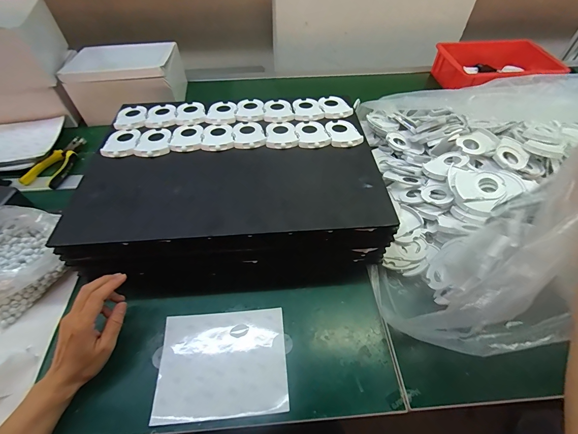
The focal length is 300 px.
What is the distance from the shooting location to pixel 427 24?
1.117 m

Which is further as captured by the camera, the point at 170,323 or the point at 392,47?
the point at 392,47

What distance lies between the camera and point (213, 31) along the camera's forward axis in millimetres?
1680

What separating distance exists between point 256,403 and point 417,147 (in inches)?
22.27

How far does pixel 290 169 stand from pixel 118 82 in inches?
19.34

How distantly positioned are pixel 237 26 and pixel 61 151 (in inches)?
54.90

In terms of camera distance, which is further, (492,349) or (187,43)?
(187,43)

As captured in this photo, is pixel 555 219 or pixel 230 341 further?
pixel 230 341

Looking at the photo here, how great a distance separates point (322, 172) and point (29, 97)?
2.225ft

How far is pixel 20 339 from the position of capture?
0.420 metres

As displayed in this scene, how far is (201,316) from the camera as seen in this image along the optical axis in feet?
1.494

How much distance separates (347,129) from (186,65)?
1.469 meters

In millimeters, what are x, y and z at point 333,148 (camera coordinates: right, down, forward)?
(80, -122, 524)

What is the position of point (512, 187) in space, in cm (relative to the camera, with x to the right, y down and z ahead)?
(36.8, -4.9, 48.7)

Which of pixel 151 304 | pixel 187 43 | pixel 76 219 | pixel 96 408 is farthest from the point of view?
pixel 187 43

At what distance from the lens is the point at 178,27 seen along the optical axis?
1.618 meters

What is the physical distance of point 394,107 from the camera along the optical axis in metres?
0.715

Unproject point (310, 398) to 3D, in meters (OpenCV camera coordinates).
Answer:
(0.028, 0.239, 0.390)

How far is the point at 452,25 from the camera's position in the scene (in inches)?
44.09

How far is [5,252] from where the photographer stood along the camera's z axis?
476mm

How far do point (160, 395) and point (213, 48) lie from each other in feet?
5.987

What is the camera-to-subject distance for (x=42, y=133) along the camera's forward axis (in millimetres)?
656

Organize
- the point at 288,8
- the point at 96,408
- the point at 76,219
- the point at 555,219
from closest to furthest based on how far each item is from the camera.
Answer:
1. the point at 555,219
2. the point at 96,408
3. the point at 76,219
4. the point at 288,8
